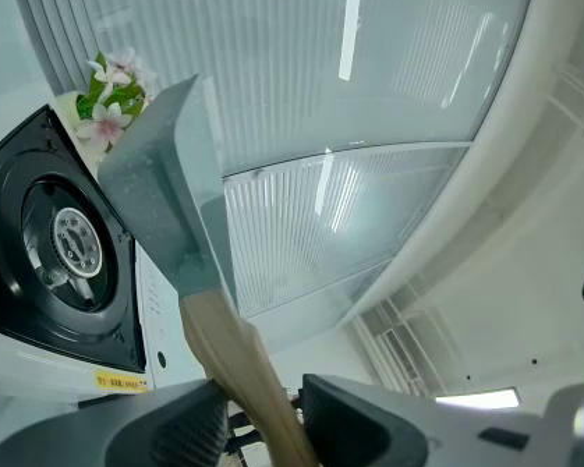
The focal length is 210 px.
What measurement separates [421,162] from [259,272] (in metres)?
0.962

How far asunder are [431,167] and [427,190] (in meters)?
0.205

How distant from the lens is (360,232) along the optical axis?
1199mm

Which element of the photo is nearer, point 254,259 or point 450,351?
point 254,259

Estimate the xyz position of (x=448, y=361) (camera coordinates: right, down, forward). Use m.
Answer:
(2.431, 1.802, 2.455)

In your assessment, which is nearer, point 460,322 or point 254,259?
point 254,259

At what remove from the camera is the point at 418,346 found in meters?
2.650

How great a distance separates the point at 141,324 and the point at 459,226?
9.394 feet

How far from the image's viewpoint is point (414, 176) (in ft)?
3.380

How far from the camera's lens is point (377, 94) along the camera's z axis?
0.580 metres

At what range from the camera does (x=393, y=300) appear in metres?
3.478

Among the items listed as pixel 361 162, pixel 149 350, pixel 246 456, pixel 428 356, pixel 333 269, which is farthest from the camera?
pixel 428 356

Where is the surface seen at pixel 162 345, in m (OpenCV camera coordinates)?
(-0.178, 0.149, 0.229)

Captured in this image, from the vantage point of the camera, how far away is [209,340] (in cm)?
7.7

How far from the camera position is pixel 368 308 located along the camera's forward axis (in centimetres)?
345.0

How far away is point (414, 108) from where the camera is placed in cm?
67.5

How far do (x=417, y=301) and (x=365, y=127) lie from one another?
9.951 ft

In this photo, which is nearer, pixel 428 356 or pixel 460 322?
pixel 460 322

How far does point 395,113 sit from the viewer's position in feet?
2.170

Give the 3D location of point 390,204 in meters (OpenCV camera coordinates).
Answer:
(0.537, -0.169, 1.123)

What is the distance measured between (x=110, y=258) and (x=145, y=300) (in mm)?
79

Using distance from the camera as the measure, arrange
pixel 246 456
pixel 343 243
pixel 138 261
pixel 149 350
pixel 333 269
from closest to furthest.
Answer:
1. pixel 149 350
2. pixel 138 261
3. pixel 343 243
4. pixel 333 269
5. pixel 246 456

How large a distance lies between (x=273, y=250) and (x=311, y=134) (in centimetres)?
51.2
